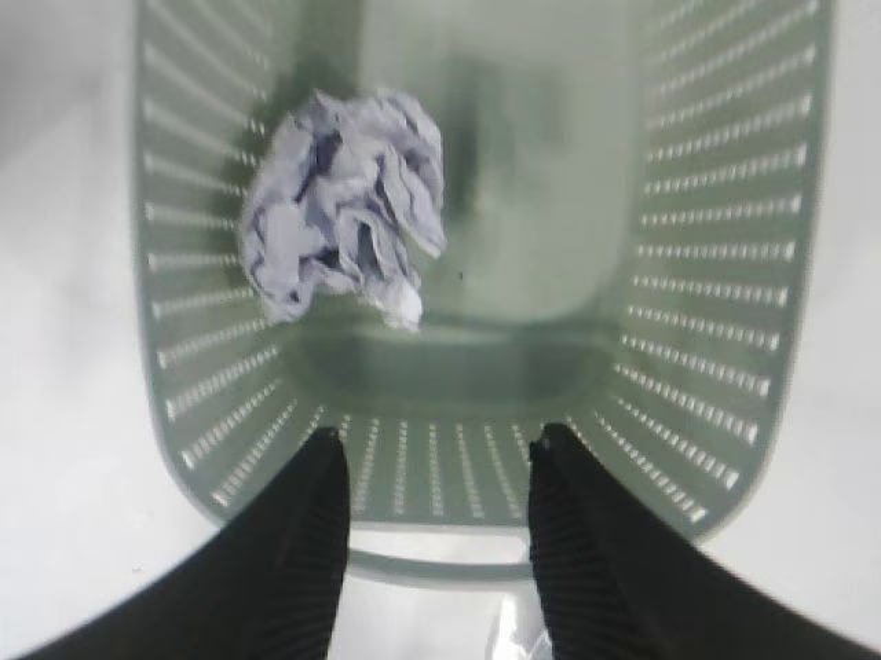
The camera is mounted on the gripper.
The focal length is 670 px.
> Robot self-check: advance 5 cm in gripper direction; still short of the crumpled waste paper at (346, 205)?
Yes
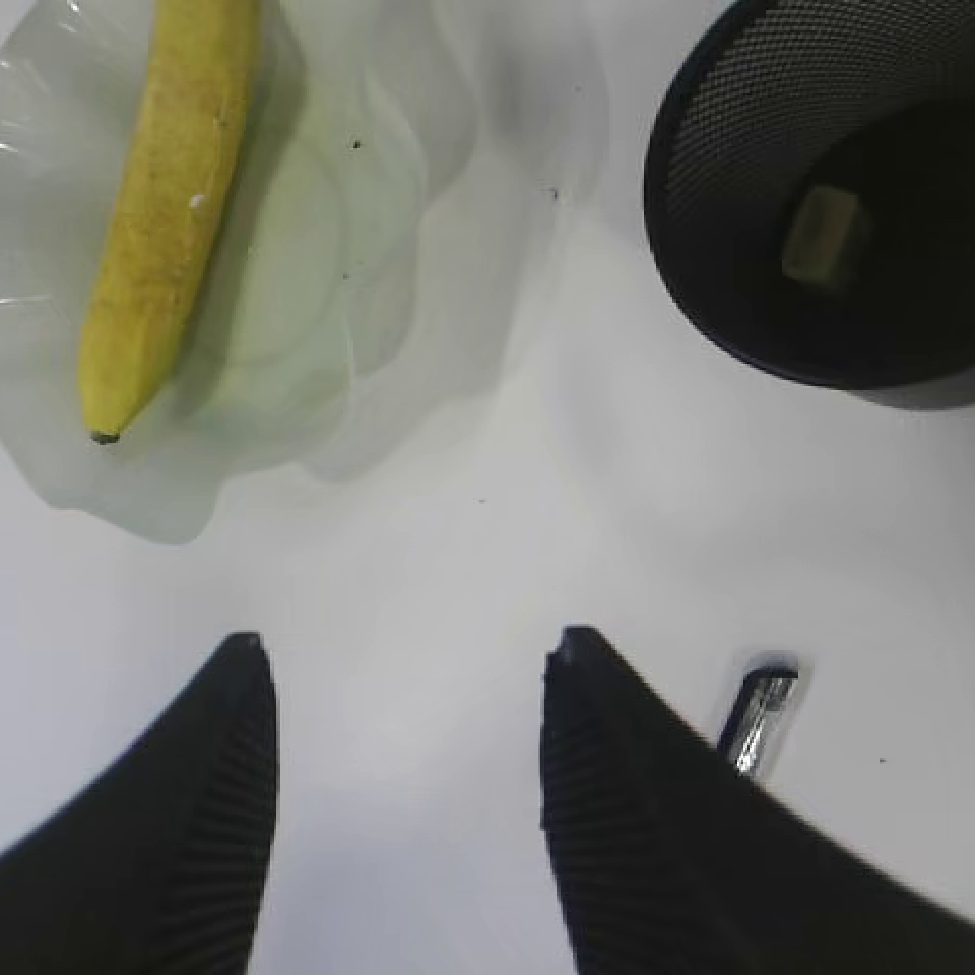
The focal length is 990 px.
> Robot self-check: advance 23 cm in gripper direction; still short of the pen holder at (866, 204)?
No
